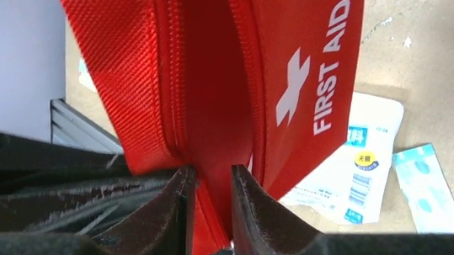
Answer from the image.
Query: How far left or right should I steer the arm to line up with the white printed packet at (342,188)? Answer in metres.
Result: It comes to 0.106 metres to the right.
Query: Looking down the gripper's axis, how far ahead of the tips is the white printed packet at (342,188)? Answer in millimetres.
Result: Approx. 72 millimetres.
